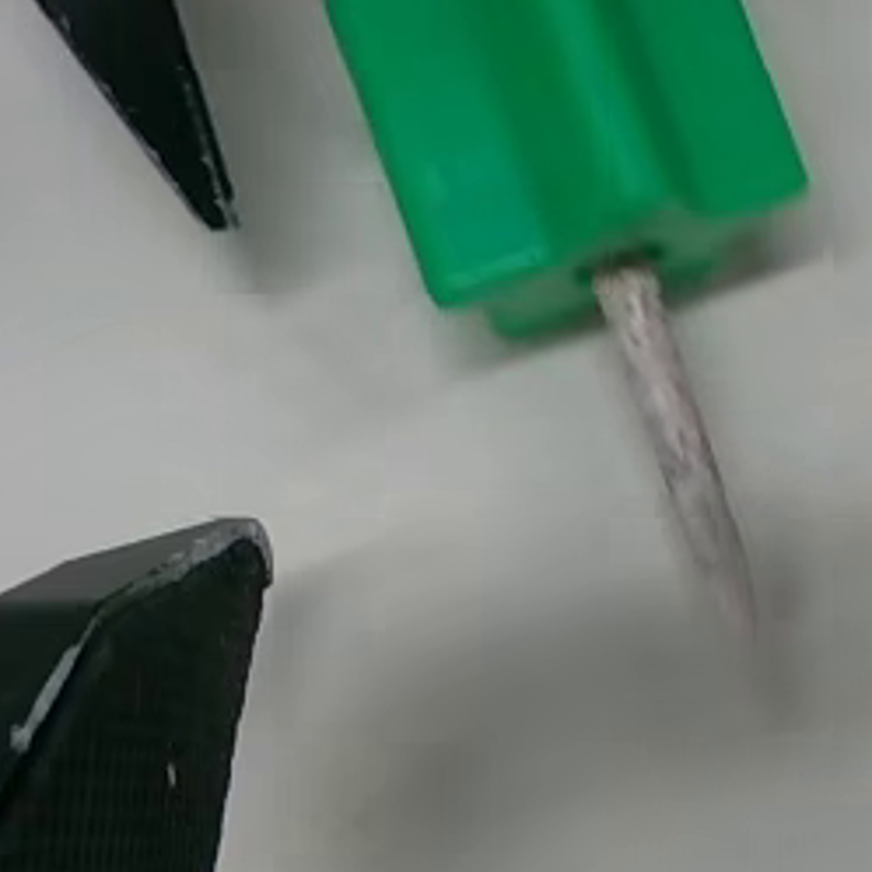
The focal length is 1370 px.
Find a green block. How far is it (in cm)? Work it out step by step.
Location: (558, 68)
Edge pixels: (384, 156), (748, 18)
Apparent span = √((748 - 384)² + (156 - 18)²) = 389 px
True span ≈ 3.3 cm
Depth = focal length × true span / apparent span = 1370 × 3.3 / 389 = 11.6 cm
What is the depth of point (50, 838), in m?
0.065
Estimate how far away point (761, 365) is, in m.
0.129
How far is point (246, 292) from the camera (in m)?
0.126
